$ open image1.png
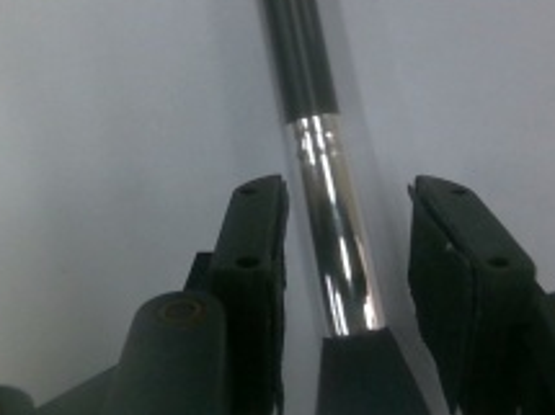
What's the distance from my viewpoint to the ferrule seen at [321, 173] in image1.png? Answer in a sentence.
The image puts the ferrule seen at [321, 173] in image1.png at a depth of 11.8 cm.
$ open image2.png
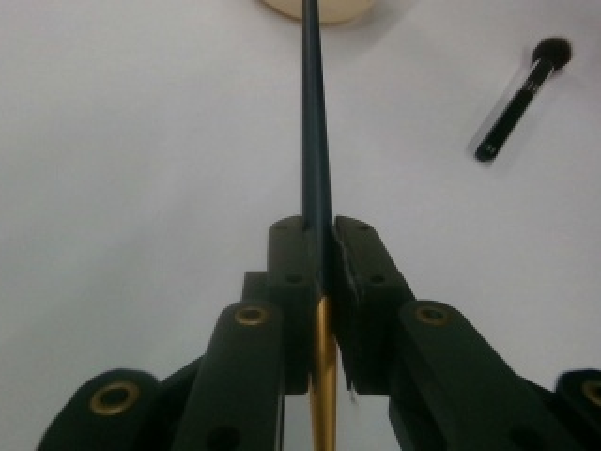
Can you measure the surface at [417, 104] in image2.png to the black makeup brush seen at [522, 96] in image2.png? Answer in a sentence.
The direct distance between the surface at [417, 104] in image2.png and the black makeup brush seen at [522, 96] in image2.png works out to 7.5 cm.
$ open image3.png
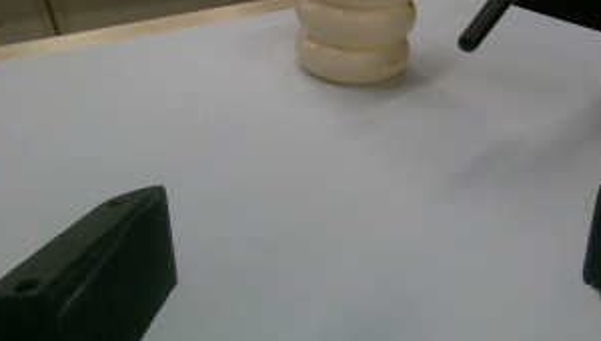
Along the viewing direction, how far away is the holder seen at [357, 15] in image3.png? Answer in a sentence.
The z-distance from the camera to the holder seen at [357, 15] in image3.png is 33.2 cm.
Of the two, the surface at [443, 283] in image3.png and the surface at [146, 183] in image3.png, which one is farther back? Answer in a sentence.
Between the surface at [443, 283] in image3.png and the surface at [146, 183] in image3.png, the one lying at greater depth is the surface at [146, 183] in image3.png.
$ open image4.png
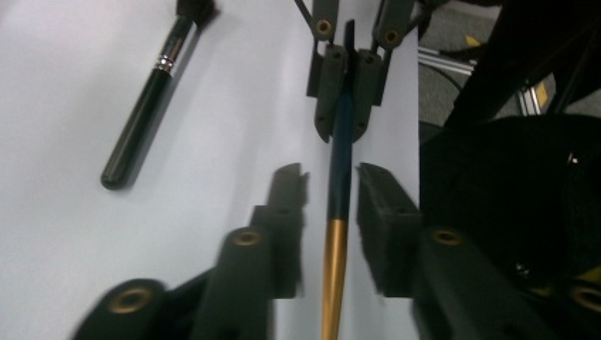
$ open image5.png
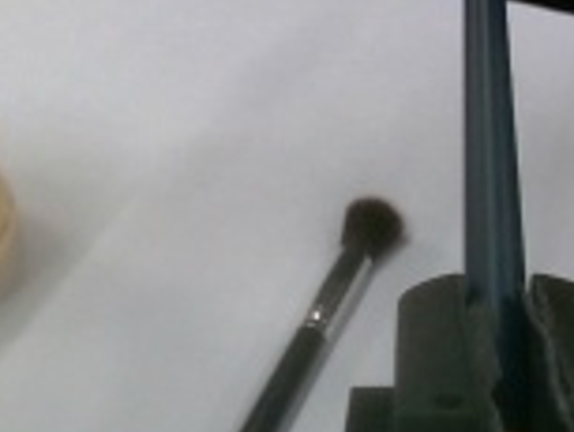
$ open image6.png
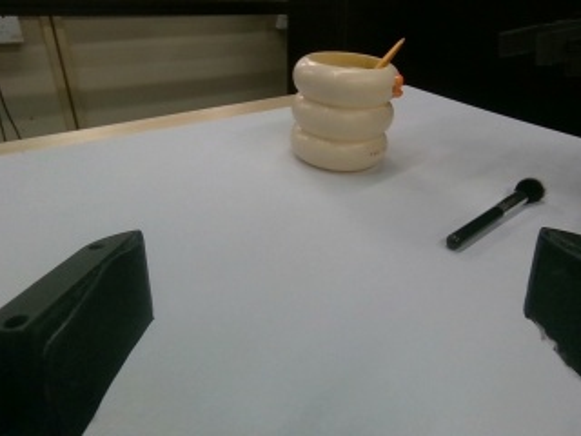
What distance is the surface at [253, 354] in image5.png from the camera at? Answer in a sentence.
The z-distance from the camera to the surface at [253, 354] in image5.png is 30.5 cm.
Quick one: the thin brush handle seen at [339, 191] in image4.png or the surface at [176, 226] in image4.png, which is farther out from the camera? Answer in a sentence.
Comparing the thin brush handle seen at [339, 191] in image4.png and the surface at [176, 226] in image4.png, the more distant object is the surface at [176, 226] in image4.png.
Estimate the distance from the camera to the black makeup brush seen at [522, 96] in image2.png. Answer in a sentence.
The distance from the camera to the black makeup brush seen at [522, 96] in image2.png comes out to 27.6 cm.
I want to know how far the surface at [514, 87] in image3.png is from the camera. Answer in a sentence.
From the lens, the surface at [514, 87] in image3.png is about 37.8 cm away.
